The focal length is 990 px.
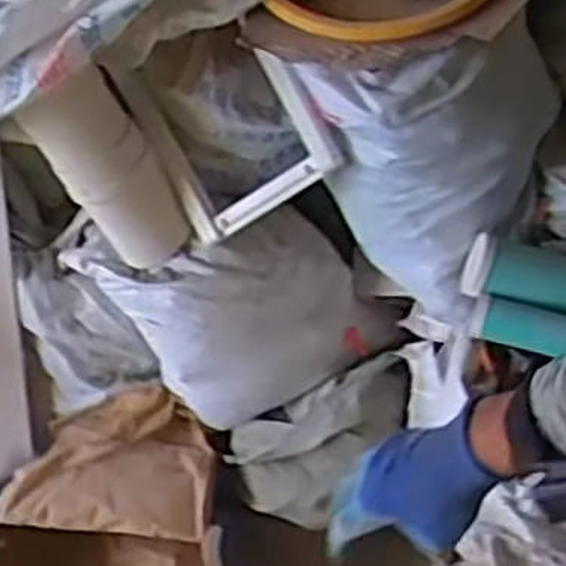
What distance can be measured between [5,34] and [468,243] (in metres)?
0.540

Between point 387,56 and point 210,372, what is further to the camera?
point 210,372

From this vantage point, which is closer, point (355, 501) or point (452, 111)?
point (355, 501)

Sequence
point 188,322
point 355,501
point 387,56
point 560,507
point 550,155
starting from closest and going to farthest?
point 560,507, point 355,501, point 387,56, point 550,155, point 188,322

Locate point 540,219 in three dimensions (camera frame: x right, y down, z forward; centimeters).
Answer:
(28.9, -7.1, 111.2)

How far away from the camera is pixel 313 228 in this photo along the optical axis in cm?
120.7

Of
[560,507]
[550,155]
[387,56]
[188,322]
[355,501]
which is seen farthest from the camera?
[188,322]

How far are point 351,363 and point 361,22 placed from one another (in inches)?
18.59

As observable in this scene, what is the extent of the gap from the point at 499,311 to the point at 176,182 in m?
0.404

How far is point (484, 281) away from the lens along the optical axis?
1.077 metres

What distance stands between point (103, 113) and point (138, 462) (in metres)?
0.472

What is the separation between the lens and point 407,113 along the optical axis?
3.170 ft

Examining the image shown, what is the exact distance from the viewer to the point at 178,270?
1.180 metres

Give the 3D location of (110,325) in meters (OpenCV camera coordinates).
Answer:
(-0.221, 0.054, 1.272)

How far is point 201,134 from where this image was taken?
1157mm

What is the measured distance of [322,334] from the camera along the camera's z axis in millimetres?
1235

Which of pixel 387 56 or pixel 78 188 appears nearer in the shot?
pixel 387 56

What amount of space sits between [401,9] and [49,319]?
0.611 metres

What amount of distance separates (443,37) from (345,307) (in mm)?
409

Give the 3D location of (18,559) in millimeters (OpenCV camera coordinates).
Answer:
(-347, 363, 1312)

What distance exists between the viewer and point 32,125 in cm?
109.4

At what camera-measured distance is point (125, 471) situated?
1315mm

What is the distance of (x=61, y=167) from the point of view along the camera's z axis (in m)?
1.126
